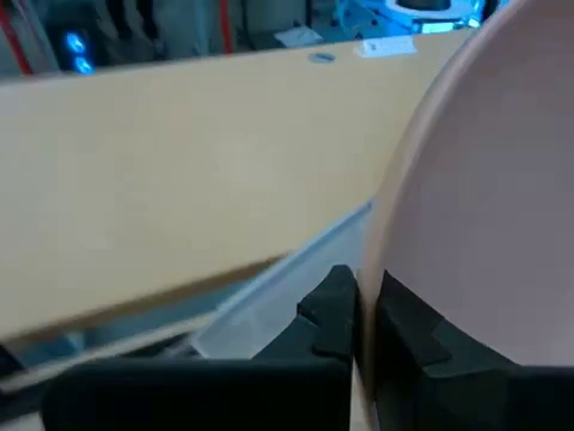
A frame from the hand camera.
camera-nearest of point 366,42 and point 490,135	point 490,135
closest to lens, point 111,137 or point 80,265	point 80,265
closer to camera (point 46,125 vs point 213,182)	point 213,182
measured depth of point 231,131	72.8 centimetres
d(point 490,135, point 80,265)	47.9 centimetres
